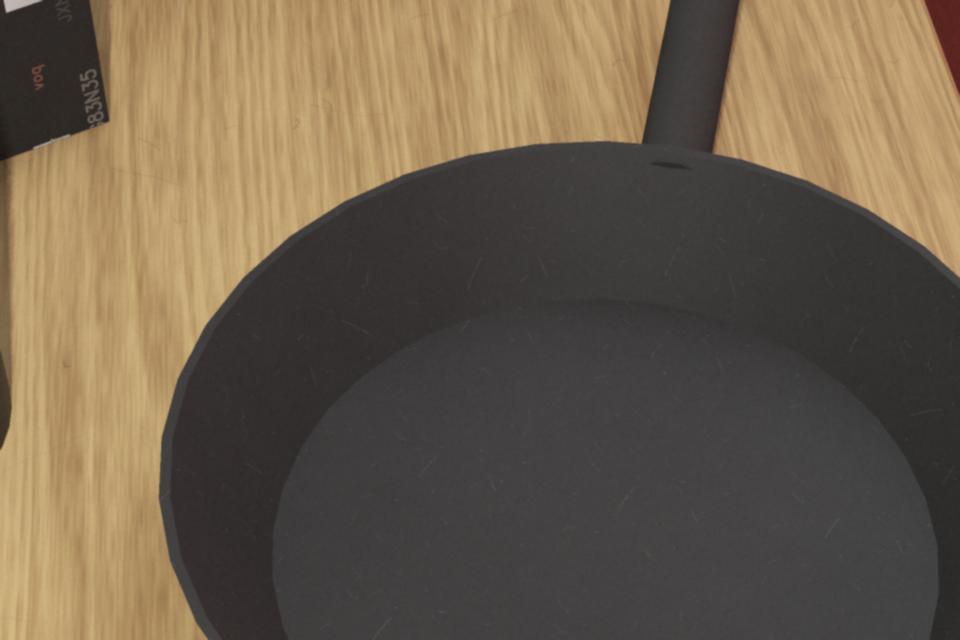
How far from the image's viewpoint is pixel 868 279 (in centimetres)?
66.5

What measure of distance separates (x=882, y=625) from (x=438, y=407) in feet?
0.474

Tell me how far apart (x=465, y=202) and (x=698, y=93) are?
0.080m

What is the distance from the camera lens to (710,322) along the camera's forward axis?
69.1 centimetres

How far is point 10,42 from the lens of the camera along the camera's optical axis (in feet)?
2.350

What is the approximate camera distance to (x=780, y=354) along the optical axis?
68.2 cm

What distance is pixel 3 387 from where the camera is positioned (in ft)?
2.170

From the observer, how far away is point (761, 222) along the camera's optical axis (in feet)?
2.231

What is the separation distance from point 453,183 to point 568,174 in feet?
0.116

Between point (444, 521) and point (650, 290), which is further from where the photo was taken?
point (650, 290)

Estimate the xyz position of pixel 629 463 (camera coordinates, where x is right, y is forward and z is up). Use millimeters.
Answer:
(43, 653, -41)

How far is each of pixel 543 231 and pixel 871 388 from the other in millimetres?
110

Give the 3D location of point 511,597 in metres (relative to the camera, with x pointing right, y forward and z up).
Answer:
(0.009, 0.621, -0.076)

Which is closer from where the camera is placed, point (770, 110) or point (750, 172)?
point (750, 172)

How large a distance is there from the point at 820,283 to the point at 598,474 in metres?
0.090

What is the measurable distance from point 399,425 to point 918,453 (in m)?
0.150

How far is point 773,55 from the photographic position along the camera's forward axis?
0.782 meters

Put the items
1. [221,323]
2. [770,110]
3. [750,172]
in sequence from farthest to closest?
[770,110]
[750,172]
[221,323]

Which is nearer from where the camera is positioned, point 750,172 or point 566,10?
point 750,172

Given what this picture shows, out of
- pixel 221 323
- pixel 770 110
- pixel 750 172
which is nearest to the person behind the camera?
pixel 221 323

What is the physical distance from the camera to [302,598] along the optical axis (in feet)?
2.038

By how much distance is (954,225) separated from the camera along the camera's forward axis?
0.725m

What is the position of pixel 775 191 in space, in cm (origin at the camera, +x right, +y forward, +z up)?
(8.8, 67.6, 3.8)
